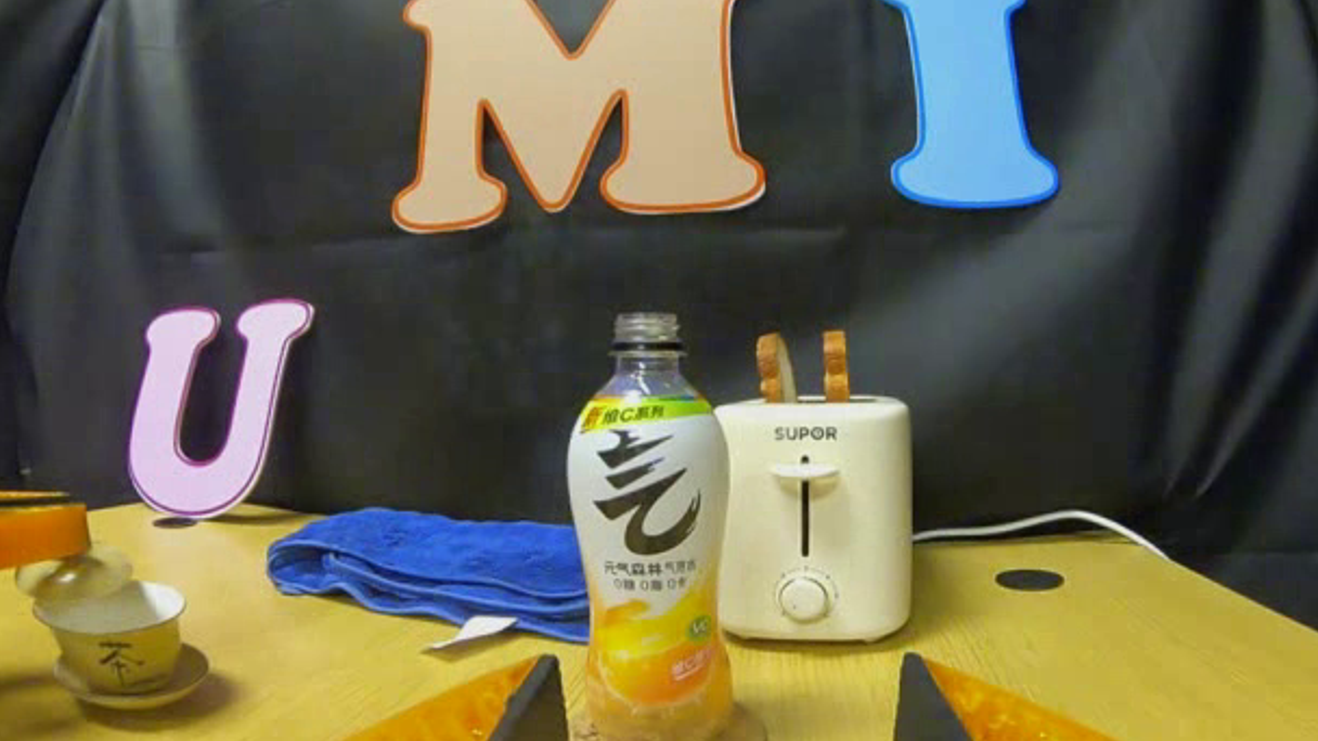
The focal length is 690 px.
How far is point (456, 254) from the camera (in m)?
0.741
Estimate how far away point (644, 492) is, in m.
0.246
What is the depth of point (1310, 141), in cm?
56.2
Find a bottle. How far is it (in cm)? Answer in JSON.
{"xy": [644, 460], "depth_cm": 24.7}
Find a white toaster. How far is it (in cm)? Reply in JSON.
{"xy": [818, 449], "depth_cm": 39.3}
